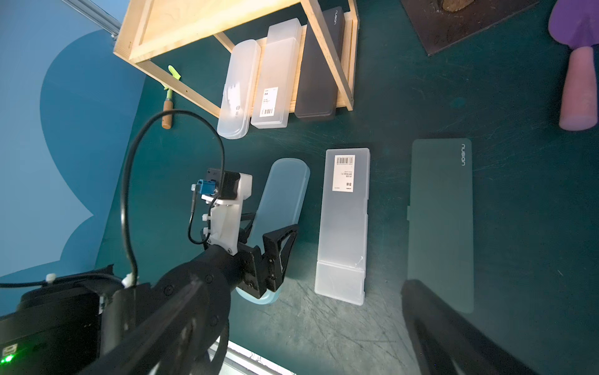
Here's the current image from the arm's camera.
Input: With respect to the dark green case near (440, 208), is the frosted labelled case near (344, 215) on the right or the left as seen in the photo?
Output: left
Input: With the black case near (317, 87) as the reference, is the dark green case near (440, 208) to its left or right in the image?
Output: right
Input: Assuming the dark green case near (440, 208) stays put, should the black case near (317, 87) be carried down or up in the picture to reach it?
Output: down
Input: Suppose the gripper extends 130 mm forward. Do the fingertips end up short of the point level with the dark green case near (440, 208)? (Y/N)
Output: Y
